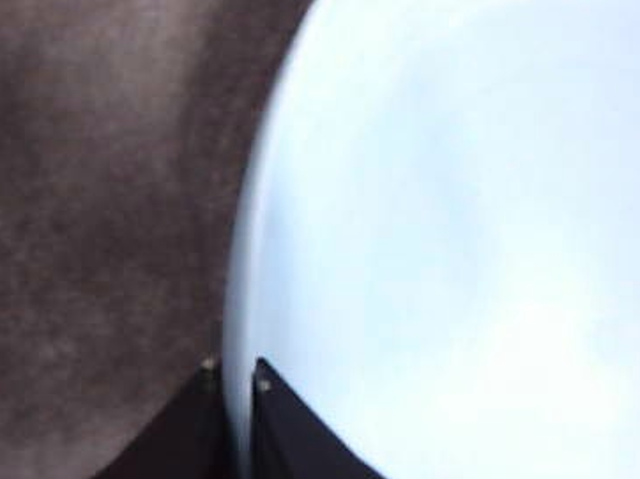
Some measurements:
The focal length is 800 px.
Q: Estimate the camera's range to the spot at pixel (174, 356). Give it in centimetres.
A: 14.3 cm
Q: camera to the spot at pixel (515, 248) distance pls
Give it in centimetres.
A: 16.9 cm
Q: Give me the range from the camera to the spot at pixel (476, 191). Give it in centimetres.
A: 16.5 cm
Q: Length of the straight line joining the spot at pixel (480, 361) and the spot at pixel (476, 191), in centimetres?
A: 3.4 cm
